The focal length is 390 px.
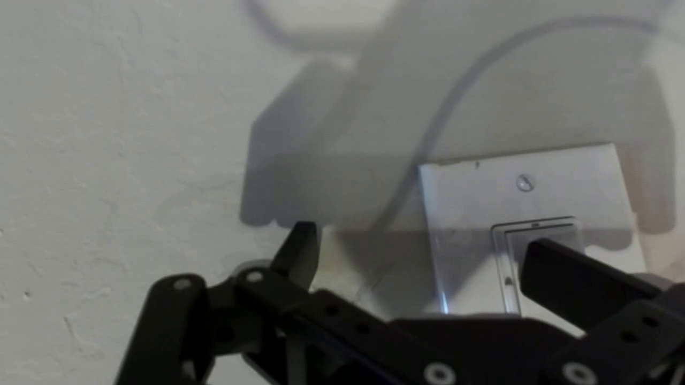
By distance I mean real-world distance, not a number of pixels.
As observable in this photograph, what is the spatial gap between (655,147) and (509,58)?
7.0 centimetres

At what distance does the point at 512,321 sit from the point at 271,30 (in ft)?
0.49

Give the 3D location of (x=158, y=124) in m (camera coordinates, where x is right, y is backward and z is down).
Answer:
(-0.080, -0.169, -0.030)

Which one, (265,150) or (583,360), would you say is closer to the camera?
(583,360)

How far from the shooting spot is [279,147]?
165 millimetres

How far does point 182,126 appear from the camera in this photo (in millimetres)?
168

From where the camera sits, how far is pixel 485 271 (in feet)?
0.49

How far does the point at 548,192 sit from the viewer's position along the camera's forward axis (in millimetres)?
153

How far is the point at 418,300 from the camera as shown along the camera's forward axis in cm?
15.3

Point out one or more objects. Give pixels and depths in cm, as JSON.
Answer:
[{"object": "rectangular rocker", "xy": [546, 233], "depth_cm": 14.8}, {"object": "white wall plate", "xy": [466, 202], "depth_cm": 15.4}]

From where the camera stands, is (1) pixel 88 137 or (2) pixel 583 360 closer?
(2) pixel 583 360

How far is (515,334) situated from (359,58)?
12.7 centimetres

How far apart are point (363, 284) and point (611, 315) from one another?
8.5cm

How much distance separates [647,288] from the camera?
0.365 ft

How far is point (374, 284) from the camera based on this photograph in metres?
0.15

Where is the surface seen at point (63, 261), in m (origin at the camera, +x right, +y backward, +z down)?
(-0.114, -0.159, 0.028)

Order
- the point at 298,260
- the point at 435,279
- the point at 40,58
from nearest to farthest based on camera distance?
1. the point at 298,260
2. the point at 435,279
3. the point at 40,58

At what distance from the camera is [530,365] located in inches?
3.24
